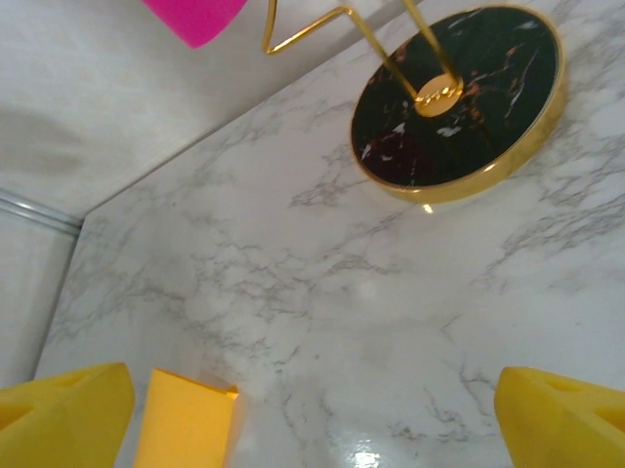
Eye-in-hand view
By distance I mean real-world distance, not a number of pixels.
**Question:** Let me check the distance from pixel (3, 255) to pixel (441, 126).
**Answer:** 79.3 cm

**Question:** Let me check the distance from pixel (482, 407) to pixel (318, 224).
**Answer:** 18.8 cm

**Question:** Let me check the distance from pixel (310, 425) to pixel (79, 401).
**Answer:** 22.4 cm

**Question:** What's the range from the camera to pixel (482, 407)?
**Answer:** 20.8 cm

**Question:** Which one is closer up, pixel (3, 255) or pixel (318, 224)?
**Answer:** pixel (318, 224)

